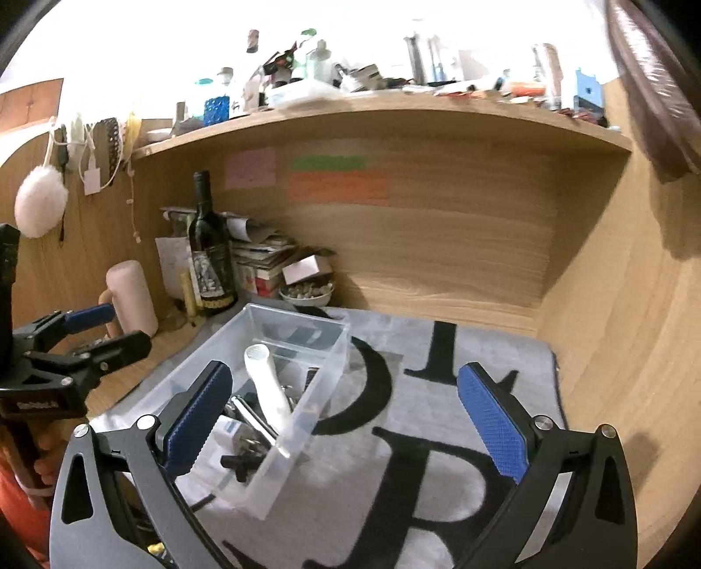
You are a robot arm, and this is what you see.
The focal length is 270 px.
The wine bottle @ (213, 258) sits 42 cm from the camera.
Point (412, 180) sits 44 cm from the camera.
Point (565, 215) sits 32 cm from the camera.
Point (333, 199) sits 50 cm from the camera.
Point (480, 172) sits 39 cm from the camera.
